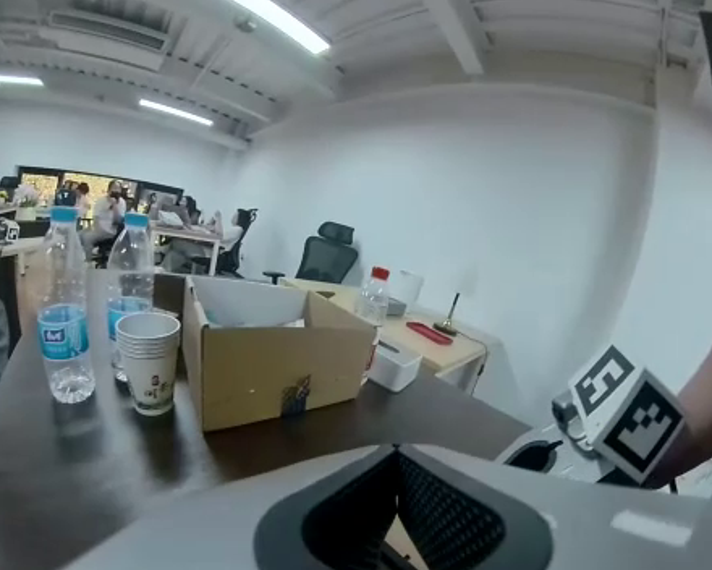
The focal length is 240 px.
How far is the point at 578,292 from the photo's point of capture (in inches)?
41.41

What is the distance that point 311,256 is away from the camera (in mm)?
2179

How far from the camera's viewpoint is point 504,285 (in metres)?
1.356

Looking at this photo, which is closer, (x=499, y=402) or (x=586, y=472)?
(x=586, y=472)

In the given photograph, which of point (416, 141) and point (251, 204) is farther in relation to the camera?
point (251, 204)

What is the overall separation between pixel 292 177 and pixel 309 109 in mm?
959

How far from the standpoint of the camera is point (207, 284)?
409 millimetres

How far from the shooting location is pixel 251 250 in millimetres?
3479

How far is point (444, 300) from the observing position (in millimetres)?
1616

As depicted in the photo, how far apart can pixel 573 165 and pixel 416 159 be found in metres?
1.133

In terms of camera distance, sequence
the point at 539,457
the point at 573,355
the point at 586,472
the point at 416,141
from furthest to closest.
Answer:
1. the point at 416,141
2. the point at 573,355
3. the point at 539,457
4. the point at 586,472

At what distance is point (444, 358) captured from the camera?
72.2cm

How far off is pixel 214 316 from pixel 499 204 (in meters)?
1.643

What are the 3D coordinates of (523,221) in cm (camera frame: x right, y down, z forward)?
(101.5, -43.8, 130.6)

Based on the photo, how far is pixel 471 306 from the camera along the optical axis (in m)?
1.484

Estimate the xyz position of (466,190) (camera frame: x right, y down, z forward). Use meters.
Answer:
(0.742, -0.683, 1.569)

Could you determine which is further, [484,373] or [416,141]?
[416,141]

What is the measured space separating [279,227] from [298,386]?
117.92 inches

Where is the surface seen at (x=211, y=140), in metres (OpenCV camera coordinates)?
(-2.402, -2.416, 3.639)

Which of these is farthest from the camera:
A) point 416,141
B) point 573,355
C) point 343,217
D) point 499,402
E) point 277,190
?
point 277,190

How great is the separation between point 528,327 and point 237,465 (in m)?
1.549

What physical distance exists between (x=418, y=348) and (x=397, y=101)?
232.1 centimetres

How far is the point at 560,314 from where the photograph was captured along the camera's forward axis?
1.107m
